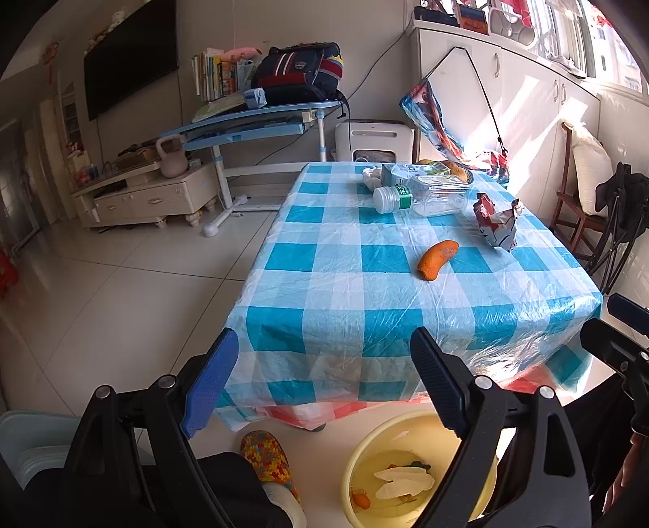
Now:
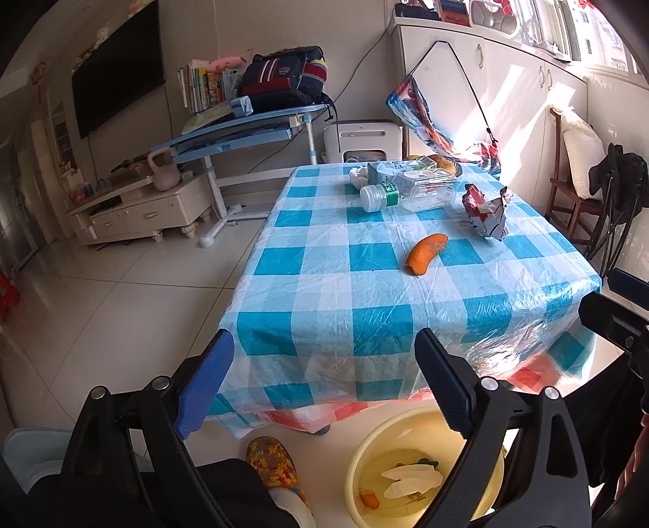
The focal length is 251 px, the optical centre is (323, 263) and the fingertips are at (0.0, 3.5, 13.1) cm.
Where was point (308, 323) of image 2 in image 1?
[320, 321]
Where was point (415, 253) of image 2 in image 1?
[427, 258]
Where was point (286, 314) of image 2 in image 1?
[297, 311]
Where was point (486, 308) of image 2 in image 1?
[494, 316]
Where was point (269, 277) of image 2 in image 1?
[280, 272]
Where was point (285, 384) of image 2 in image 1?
[289, 380]
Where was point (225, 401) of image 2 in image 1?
[227, 395]
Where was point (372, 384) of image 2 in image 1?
[376, 384]
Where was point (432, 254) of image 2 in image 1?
[443, 260]
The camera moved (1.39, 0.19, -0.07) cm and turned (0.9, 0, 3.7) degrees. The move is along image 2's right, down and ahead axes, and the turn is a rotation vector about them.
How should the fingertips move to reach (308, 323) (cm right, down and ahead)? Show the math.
Same point in image 1: (320, 321)
Lens distortion: small
Corrected for the turn = (320, 321) rotated by (-0.9, 0, -3.7) degrees = (324, 325)
Disparity in x = 324 - 308 = 16 px
Pixels from centre = 324 - 323 = 1 px
Depth = (focal length × move right - pixels from centre × move ahead) / disparity = (251 × 1.39 - 1 × (-0.07)) / 16 = (348.89 - (-0.07)) / 16 = 348.96 / 16 = 21.8 cm
Right of the camera = (x - centre x) × depth / focal length = (308 - 323) × 21.8 / 251 = -1.3 cm
Down from the camera = (y - centre y) × depth / focal length = (323 - 263) × 21.8 / 251 = 5.2 cm
Offset = (right, down, depth) - fingertips = (-1.3, 5.2, 21.8) - (0.0, 3.5, 13.1) = (-1.3, 1.7, 8.7) cm
Between the fingers? no
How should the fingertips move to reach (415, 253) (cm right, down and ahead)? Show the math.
Same point in image 1: (427, 258)
Lens distortion: too large to triangulate
Depth by eye ≈ 26.3 cm
Right of the camera ≈ 10.2 cm
Down from the camera ≈ -1.2 cm
Offset = (right, down, depth) - fingertips = (10.2, -1.2, 26.3) - (0.0, 3.5, 13.1) = (10.2, -4.7, 13.2) cm
Between the fingers? no
